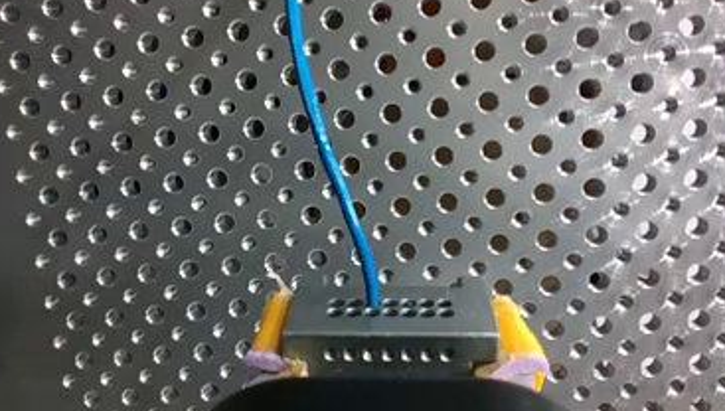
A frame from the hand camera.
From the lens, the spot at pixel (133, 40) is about 259mm away.
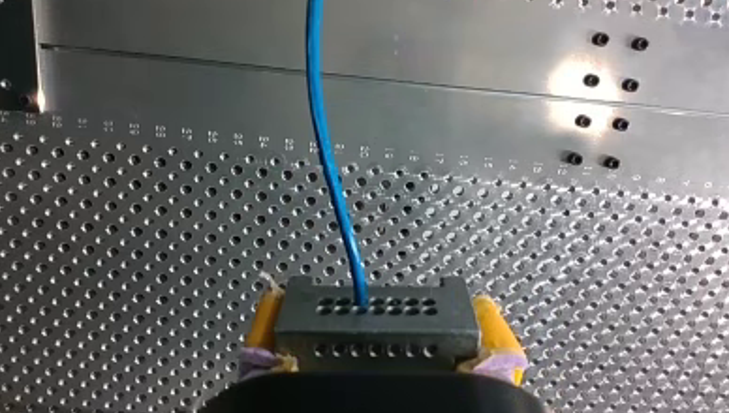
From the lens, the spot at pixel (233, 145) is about 428mm away.
